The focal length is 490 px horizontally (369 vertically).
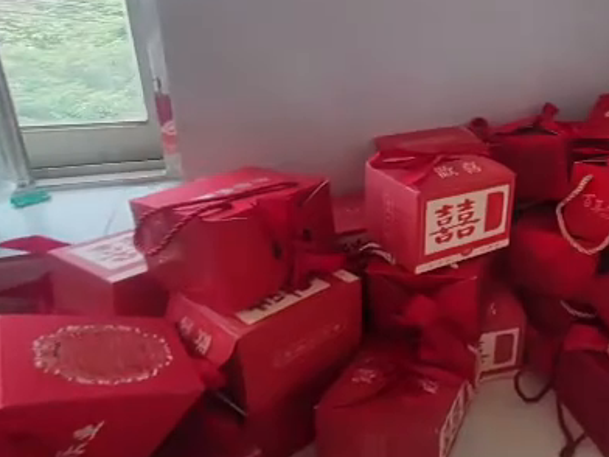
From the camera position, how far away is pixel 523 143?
455mm

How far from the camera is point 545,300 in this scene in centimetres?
50.0

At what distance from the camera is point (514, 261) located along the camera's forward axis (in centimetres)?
52.5

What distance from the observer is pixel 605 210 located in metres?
0.40

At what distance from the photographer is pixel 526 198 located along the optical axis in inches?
18.89

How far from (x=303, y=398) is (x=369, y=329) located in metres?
0.07

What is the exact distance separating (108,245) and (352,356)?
9.19 inches

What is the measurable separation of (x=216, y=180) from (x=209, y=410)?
0.640 ft

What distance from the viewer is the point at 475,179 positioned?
38.8 cm

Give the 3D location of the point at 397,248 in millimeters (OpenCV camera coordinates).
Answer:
(69, 26, 434)

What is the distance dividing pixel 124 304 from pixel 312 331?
137mm

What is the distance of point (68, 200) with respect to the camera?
71.1 cm

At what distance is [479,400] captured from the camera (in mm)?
540

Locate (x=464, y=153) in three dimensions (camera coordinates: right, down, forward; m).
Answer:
(0.117, -0.072, 0.404)

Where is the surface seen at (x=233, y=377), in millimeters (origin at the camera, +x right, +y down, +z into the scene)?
(-34, 123, 430)

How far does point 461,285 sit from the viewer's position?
0.41 meters
